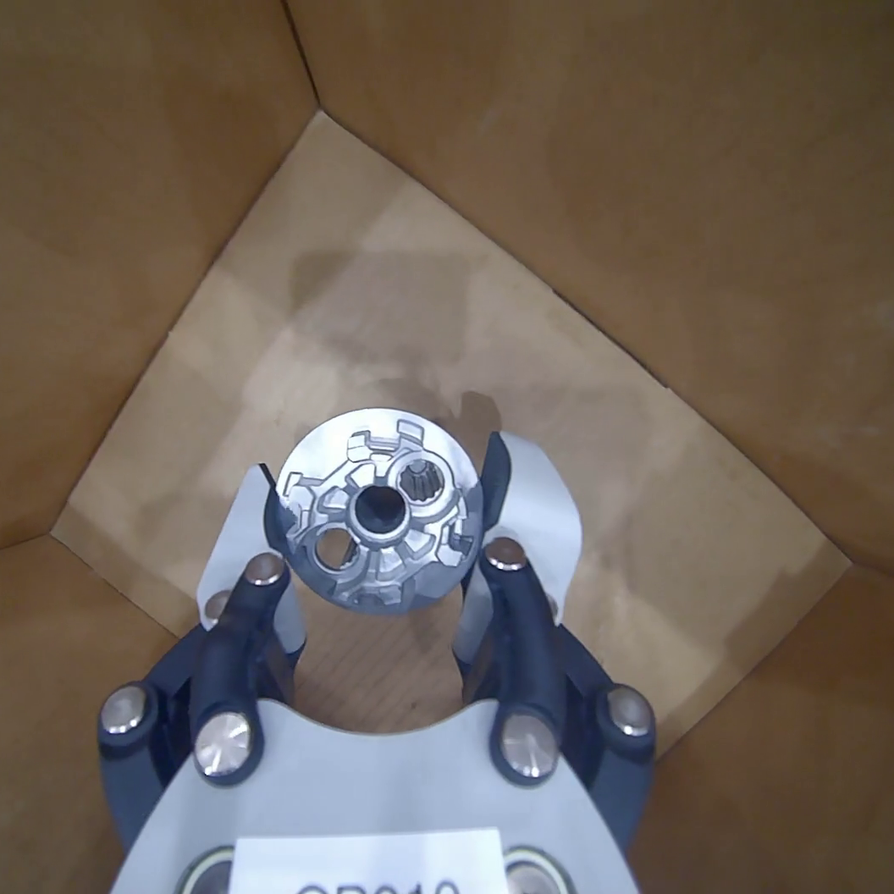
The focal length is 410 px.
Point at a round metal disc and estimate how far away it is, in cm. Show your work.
Position in the image: (379, 482)
Edges: (379, 409), (379, 613)
Size in the image = 613 - 409 = 204 px
True size ~ 5.2 cm
Distance = focal length * true size / size in the image = 410 * 5.2 / 204 = 10.5 cm
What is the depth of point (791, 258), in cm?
7.3
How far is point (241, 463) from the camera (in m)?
0.174
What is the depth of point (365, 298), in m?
0.163
